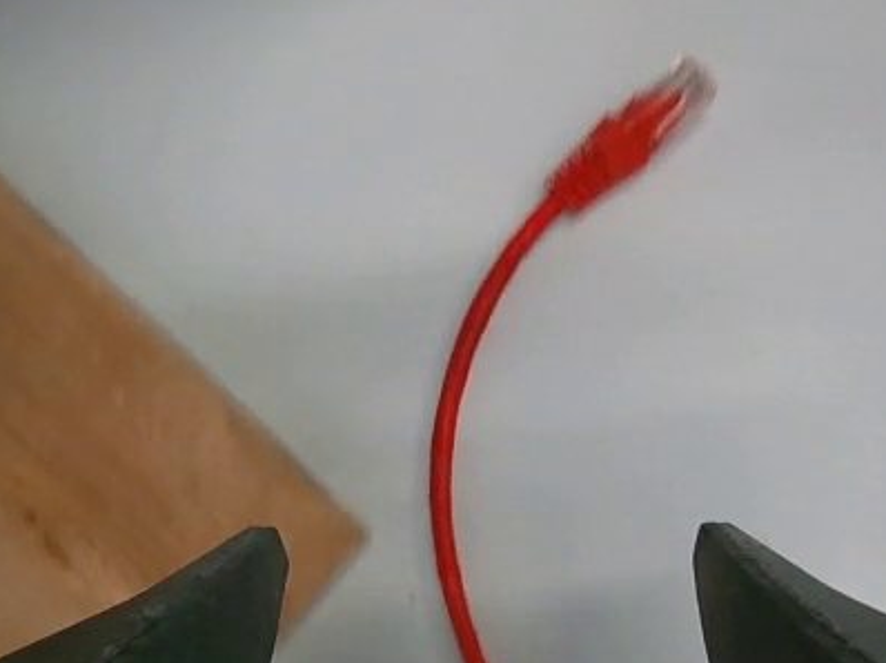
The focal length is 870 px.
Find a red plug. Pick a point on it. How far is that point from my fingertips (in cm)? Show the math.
Where the fingertips would meet: pixel (486, 550), depth ≈ 14.9 cm
Red plug: pixel (619, 145), depth ≈ 20.1 cm
Ahead = object depth - fingertip depth = 20.1 - 14.9 = 5.2 cm
Right of the fingertips ≈ 3.0 cm
Down from the fingertips ≈ -8.8 cm
Total distance = sqrt(ahead^2 + right^2 + down^2) = sqrt(5.2^2 + 3.0^2 + (-8.8)^2) = 10.7 cm
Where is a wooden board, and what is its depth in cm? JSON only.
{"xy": [3, 452], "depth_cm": 22.3}
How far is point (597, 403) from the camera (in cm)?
20.8
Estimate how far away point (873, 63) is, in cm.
19.9
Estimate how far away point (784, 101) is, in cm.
20.2
